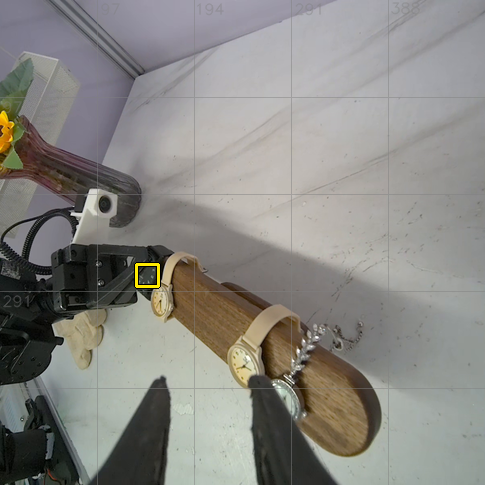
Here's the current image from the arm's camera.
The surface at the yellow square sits 21cm from the gripper's fingertips.
